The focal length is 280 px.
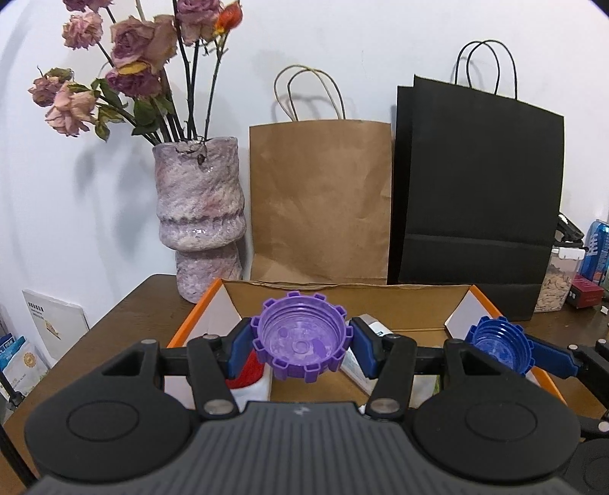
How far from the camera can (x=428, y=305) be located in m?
0.332

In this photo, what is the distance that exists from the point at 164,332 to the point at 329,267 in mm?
244

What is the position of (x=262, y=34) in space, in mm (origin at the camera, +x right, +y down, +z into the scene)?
(-64, -347, 346)

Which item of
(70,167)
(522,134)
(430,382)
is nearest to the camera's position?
(430,382)

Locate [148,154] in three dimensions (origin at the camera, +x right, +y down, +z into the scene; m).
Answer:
(-0.285, -0.183, 0.444)

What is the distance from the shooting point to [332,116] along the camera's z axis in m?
0.391

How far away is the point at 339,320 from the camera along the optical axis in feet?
0.475

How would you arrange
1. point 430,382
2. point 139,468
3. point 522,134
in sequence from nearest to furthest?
point 139,468 < point 430,382 < point 522,134

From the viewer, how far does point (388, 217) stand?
0.367 meters

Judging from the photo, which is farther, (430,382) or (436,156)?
(436,156)

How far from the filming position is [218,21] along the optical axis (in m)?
0.166

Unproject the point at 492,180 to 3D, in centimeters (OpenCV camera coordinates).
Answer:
(24.0, -9.4, 29.3)

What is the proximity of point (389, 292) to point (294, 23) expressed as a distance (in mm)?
422

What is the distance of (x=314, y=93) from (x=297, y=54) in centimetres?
7.1

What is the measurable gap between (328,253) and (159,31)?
1.141 ft

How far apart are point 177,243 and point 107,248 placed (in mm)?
328

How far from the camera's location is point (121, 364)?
7.5 centimetres

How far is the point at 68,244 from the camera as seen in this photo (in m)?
0.544

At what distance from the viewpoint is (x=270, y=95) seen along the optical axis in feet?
1.271

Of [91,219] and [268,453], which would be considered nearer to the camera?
[268,453]

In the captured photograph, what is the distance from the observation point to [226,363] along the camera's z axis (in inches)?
3.92

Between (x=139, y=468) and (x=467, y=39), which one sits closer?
(x=139, y=468)

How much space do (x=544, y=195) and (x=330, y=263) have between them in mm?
328
